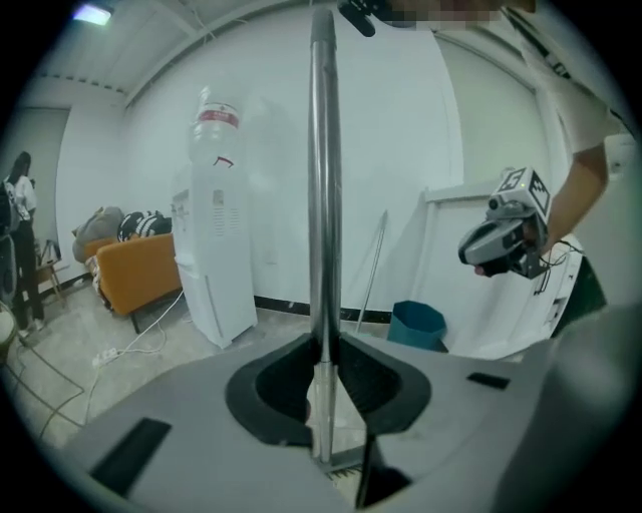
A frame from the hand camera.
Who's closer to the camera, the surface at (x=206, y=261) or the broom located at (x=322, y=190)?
The broom located at (x=322, y=190) is closer to the camera.
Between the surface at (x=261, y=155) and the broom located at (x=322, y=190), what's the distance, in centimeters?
~93.5 cm
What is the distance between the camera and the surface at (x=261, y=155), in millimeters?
I'd estimate 745 mm.
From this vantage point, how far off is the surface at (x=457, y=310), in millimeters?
It's about 459 mm away.
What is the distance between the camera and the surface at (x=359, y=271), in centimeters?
Depth: 84.0 cm.
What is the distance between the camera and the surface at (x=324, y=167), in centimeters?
Depth: 7.7 cm.
